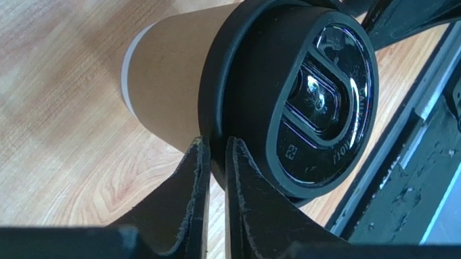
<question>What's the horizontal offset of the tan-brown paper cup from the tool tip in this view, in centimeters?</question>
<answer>2.2 cm to the left</answer>
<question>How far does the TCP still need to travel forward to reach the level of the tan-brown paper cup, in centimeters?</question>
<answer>Roughly 5.3 cm</answer>
